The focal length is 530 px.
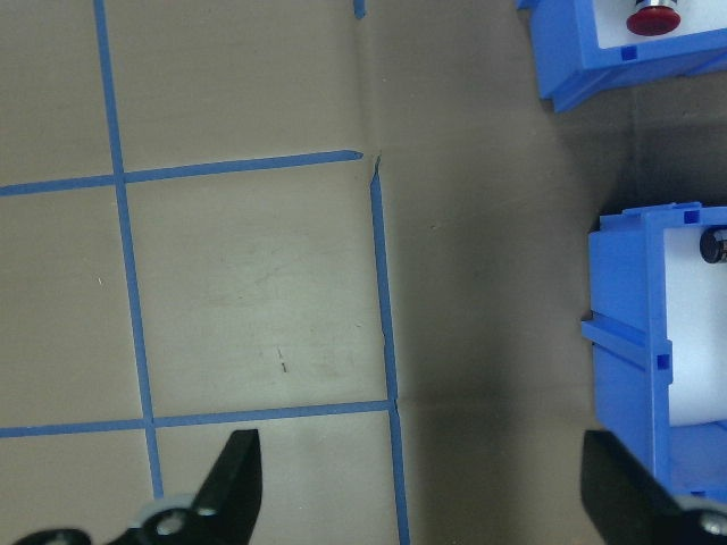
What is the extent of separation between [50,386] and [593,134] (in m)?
0.56

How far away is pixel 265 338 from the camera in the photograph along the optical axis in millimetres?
496

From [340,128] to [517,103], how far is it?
159 mm

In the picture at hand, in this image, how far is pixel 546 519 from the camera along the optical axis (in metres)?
0.49

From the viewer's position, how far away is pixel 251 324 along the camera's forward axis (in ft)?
1.62

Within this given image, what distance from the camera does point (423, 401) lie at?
492 millimetres

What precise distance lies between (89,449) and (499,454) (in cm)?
39.6

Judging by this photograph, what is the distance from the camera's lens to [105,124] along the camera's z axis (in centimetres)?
48.7

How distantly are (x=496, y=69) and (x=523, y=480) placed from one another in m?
0.38

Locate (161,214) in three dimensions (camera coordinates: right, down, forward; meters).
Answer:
(-0.193, -0.055, 0.491)

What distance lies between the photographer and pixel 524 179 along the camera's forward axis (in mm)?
472

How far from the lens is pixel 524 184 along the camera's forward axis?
0.47 meters

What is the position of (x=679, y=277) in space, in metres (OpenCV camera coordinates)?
(0.276, 0.004, 0.465)

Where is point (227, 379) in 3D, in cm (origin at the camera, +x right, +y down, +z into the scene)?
(-13.4, 10.2, 50.1)

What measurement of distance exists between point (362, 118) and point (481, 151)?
11.0 centimetres

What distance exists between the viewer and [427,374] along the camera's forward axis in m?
0.49

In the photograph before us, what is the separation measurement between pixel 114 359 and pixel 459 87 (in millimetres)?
411

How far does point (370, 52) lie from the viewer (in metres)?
0.47
